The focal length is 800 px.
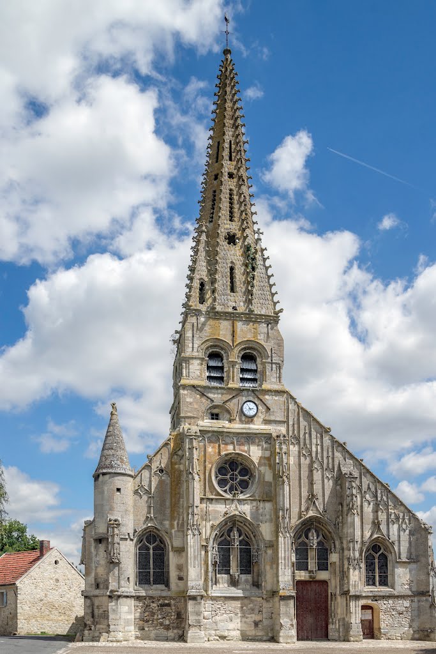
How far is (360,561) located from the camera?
38.9 meters

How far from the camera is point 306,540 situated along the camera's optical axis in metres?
39.5

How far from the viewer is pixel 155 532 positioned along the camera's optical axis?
37.8m

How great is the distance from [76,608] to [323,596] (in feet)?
53.9

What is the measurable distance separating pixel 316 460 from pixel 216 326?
8.69 m

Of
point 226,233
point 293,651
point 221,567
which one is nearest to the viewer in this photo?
point 293,651

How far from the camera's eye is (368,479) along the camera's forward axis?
1615 inches

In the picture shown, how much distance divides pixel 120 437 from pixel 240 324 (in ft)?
30.1

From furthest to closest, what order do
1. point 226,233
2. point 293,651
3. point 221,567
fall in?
point 226,233 → point 221,567 → point 293,651

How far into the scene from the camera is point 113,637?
115 feet

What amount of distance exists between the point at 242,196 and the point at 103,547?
2146 centimetres

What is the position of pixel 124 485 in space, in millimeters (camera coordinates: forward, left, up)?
(37281, 4337, -7381)

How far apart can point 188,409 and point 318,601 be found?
11.3 meters

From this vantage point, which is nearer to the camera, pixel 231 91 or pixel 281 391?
pixel 281 391

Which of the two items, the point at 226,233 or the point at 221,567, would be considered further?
the point at 226,233

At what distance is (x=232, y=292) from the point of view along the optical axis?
43.9 m

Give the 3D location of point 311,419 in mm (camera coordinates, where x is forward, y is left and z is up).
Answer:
(41562, -4835, -4818)

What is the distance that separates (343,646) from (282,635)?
2.97 meters

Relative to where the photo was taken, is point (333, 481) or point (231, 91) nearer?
point (333, 481)

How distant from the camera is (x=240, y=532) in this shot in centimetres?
3859

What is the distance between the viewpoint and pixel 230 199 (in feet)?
153

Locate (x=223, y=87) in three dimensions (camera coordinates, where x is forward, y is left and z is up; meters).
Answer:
(49.59, -0.32, 14.84)

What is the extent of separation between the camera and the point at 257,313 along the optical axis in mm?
43375
